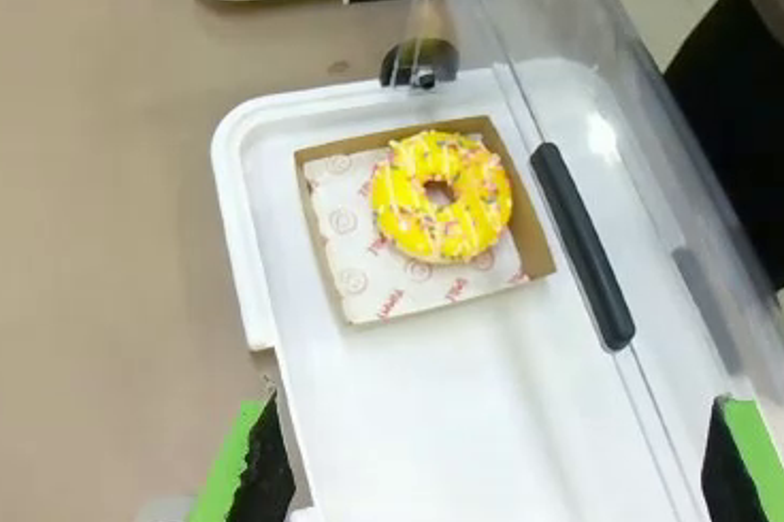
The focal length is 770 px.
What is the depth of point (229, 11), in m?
0.592
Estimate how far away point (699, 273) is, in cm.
52.6
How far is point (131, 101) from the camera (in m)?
0.533
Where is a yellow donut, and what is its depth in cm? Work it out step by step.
Location: (429, 231)
Endpoints: (371, 196), (510, 196)
Apparent size = 510 − 371 = 139 px
True size ≈ 9.1 cm
Depth = focal length × true size ÷ apparent size = 770 × 9.1 ÷ 139 = 50.4 cm
